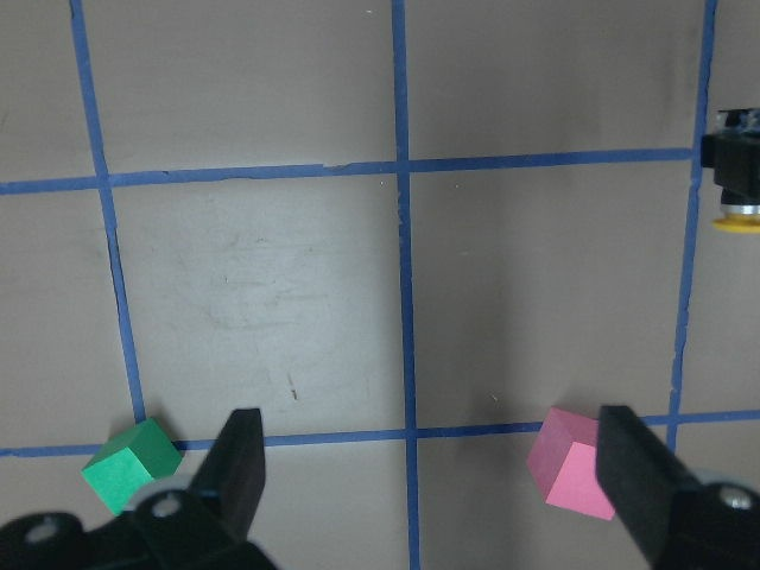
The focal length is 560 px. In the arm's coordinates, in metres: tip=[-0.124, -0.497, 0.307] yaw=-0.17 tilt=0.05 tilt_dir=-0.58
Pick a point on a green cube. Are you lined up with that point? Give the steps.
Green cube: pixel (140, 456)
Where the gripper would land: (395, 247)
Gap right in the picture ≈ -0.214 m
Gap up in the picture ≈ -0.165 m
Picture right, in the arm's axes = (cos(yaw), sin(yaw)) = (cos(-0.17), sin(-0.17)) = (0.986, -0.169)
Picture up, in the arm's axes = (-sin(yaw), cos(yaw)) = (0.169, 0.986)
Move = gap right * picture right + gap up * picture up = -0.214 * (0.986, -0.169) + (-0.165) * (0.169, 0.986) = (-0.239, -0.127) m
Target = tip + move = (-0.124, -0.497) + (-0.239, -0.127) = (-0.363, -0.624) m
Distance to move = sqrt((-0.239)^2 + (-0.127)^2) = 0.271 m
Lined up (within 0.02 m)? 0.271 >= 0.02, so no
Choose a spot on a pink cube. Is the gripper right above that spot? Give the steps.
Pink cube: pixel (563, 454)
Where the gripper would land: (395, 247)
Gap right in the picture ≈ 0.133 m
Gap up in the picture ≈ -0.166 m
Picture right, in the arm's axes = (cos(yaw), sin(yaw)) = (cos(-0.17), sin(-0.17)) = (0.986, -0.169)
Picture up, in the arm's axes = (-sin(yaw), cos(yaw)) = (0.169, 0.986)
Move = gap right * picture right + gap up * picture up = 0.133 * (0.986, -0.169) + (-0.166) * (0.169, 0.986) = (0.103, -0.186) m
Target = tip + move = (-0.124, -0.497) + (0.103, -0.186) = (-0.021, -0.683) m
Distance to move = sqrt(0.103^2 + (-0.186)^2) = 0.213 m
Lined up (within 0.02 m)? 0.213 >= 0.02, so no
